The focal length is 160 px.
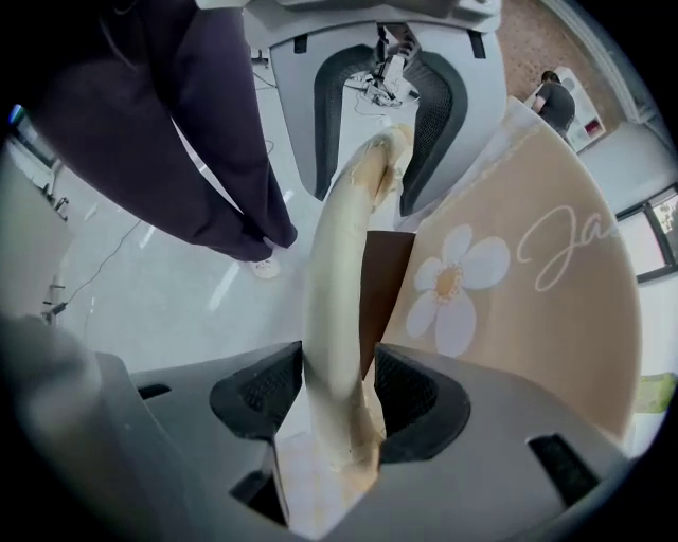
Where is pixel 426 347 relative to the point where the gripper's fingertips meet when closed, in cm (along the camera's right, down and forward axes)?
(11.3, 4.5, 6.5)

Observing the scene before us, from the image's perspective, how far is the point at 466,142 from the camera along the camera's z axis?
58 mm

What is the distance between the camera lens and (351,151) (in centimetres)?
90.7

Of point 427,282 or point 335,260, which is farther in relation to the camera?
point 427,282

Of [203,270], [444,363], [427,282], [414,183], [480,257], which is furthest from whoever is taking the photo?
[203,270]

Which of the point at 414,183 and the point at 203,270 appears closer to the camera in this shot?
the point at 414,183

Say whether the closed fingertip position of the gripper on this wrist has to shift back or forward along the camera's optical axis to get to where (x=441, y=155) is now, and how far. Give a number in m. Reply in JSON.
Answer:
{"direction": "back", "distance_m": 0.038}

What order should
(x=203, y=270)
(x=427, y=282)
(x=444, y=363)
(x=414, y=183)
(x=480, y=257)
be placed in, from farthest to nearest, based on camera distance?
1. (x=203, y=270)
2. (x=427, y=282)
3. (x=480, y=257)
4. (x=414, y=183)
5. (x=444, y=363)

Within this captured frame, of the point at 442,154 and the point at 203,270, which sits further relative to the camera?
the point at 203,270

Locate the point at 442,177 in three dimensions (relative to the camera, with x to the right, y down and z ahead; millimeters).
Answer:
(61, -55, 78)

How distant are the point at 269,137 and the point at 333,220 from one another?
125.9 cm

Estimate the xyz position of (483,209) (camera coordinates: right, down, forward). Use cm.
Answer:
(18.6, -7.8, 15.9)

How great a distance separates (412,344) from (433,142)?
0.225m

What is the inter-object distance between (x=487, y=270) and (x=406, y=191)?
123mm

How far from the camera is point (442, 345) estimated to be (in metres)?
0.149

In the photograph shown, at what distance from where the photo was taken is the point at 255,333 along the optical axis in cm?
64.2

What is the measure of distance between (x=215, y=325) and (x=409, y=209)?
0.866 meters

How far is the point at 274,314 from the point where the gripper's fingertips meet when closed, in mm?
657

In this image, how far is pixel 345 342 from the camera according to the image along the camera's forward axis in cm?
9.1

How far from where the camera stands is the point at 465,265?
0.164 metres

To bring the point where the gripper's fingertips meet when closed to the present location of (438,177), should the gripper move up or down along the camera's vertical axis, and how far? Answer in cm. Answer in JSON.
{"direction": "up", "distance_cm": 10.8}

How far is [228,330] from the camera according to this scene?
62.0cm

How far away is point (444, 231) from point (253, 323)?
2.520 feet

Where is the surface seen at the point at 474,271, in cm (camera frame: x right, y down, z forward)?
(14.8, 0.3, 14.7)

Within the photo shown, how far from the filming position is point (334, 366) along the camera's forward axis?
0.290 ft

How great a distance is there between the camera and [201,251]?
67.8cm

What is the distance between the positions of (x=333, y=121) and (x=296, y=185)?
0.880 metres
